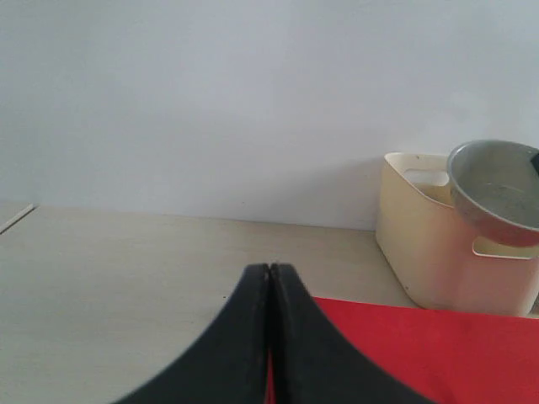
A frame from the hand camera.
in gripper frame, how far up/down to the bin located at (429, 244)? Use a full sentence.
The TCP, moving up or down in the gripper frame to center on the bin located at (429, 244), needs to go 17.2 centimeters down.
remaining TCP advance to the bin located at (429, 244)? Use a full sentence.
Projected onto the approach axis, the distance from the fingertips to the bin located at (429, 244) comes to 34.1 centimeters.
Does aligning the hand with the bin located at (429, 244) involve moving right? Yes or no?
Yes
